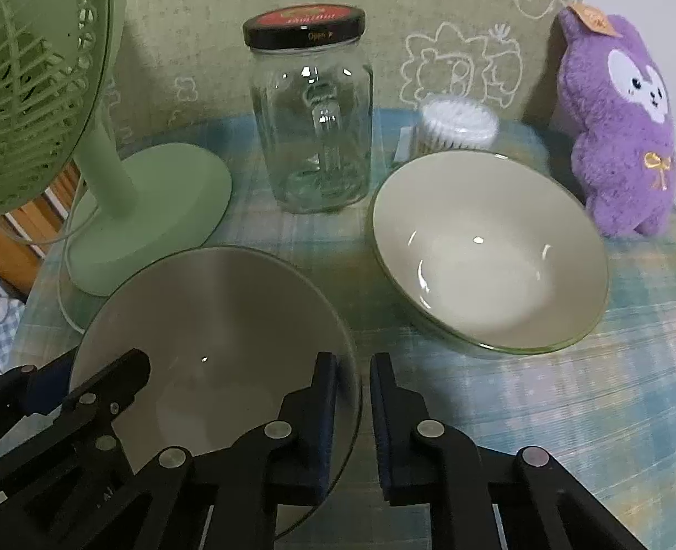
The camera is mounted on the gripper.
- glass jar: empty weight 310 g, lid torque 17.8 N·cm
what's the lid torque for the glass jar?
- the glass jar's lid torque is 17.8 N·cm.
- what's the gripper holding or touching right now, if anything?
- the gripper's open fingers are at the rim of the bowl on the left, but it's not clear if they're touching it.
- How far is it from the purple plush toy @ (624, 132) over to the spot at (549, 309) in inches? Format: JSON
- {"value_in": 7.0}
- Could you estimate how far the purple plush toy @ (624, 132) is from the camera in inches? Format: JSON
- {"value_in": 7.2}
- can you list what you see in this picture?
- there are two bowls, a green fan, a glass jar with a lid, a small round container, a purple plush toy and black gripper parts.
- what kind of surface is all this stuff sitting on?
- a table with a plaid cloth
